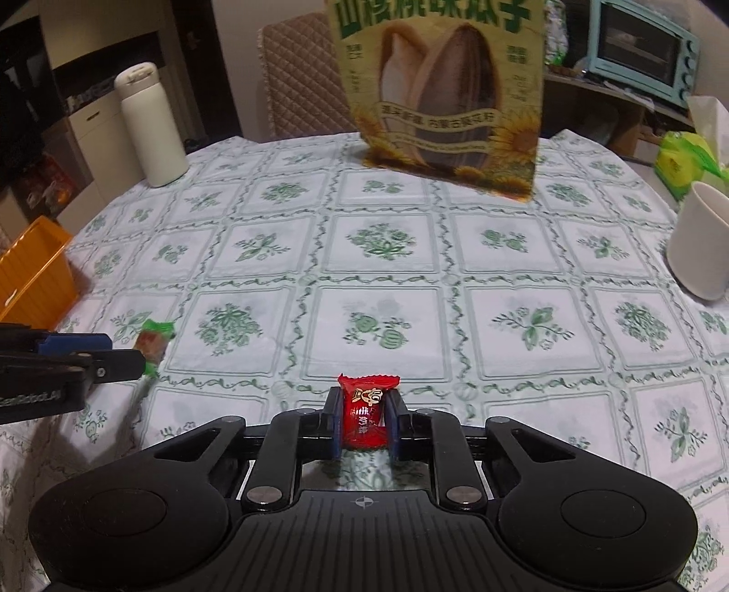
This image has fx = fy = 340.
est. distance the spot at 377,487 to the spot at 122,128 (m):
2.63
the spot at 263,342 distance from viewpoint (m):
0.21
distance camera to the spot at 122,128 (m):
1.64
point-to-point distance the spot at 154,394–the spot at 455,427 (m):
0.19
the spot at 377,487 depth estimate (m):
0.15
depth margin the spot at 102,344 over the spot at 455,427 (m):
0.10
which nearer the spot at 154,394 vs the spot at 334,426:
spot at 334,426
